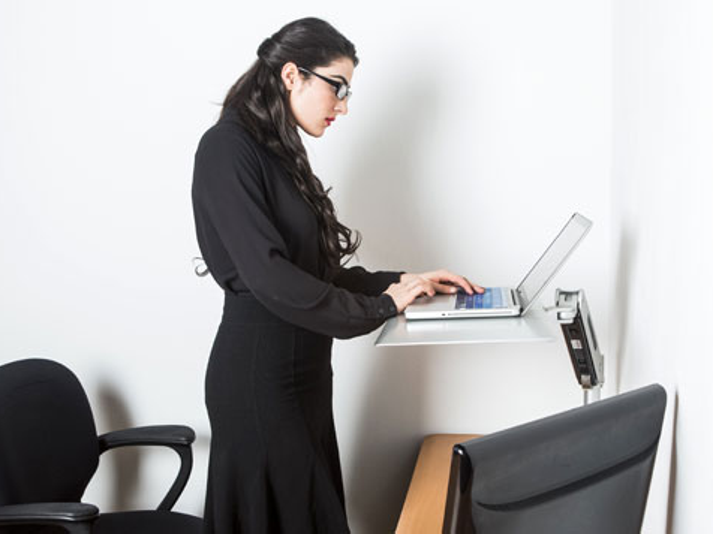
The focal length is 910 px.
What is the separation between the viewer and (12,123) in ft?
9.35

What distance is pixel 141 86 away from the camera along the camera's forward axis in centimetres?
277

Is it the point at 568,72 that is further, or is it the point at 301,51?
the point at 568,72

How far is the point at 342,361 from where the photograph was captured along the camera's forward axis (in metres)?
2.81

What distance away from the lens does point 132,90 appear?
9.10 ft

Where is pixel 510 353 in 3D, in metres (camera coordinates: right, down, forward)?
(0.46, 0.26, 2.72)

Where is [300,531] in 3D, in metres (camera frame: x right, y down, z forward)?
(-0.12, 0.57, 1.95)

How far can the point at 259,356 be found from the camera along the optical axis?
76.0 inches

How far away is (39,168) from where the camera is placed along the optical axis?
113 inches

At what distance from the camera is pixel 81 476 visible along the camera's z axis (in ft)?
8.24

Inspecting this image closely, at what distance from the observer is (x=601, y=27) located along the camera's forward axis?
2.52 meters

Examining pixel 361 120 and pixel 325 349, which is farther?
pixel 361 120

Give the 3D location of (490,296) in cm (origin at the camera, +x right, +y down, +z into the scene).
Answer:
(30, 7, 201)

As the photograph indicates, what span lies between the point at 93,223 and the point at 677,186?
78.4 inches

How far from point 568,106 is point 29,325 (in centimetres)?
181

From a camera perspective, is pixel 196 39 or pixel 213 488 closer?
pixel 213 488

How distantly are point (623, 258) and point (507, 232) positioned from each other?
521 mm

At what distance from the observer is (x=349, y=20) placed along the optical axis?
2640mm

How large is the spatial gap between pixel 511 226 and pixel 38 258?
148 cm

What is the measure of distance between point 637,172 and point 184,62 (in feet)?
4.73

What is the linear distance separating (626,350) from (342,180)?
3.38 ft
